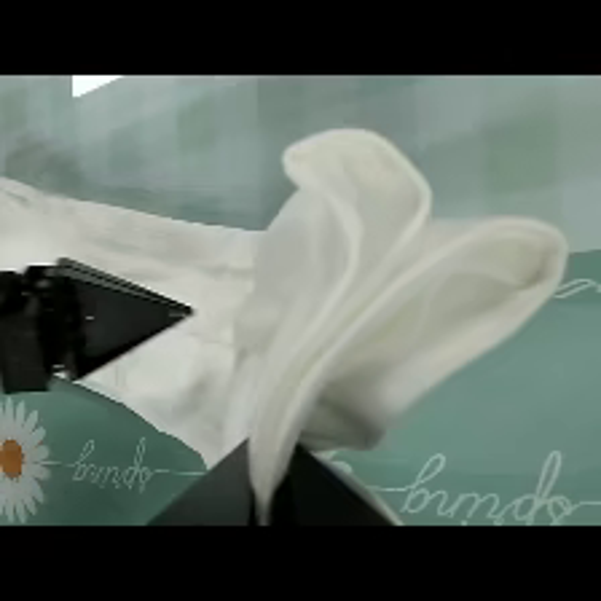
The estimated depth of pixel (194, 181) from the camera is 48.2 centimeters.
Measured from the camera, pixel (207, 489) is 14.4 centimeters away.
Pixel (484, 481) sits 35.9 centimeters from the camera.
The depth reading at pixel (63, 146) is 57.1 centimeters.
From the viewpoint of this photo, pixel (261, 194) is 44.6 centimeters away.
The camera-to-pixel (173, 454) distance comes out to 49.0 centimeters.
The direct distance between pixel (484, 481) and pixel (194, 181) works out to 30.1 centimeters.
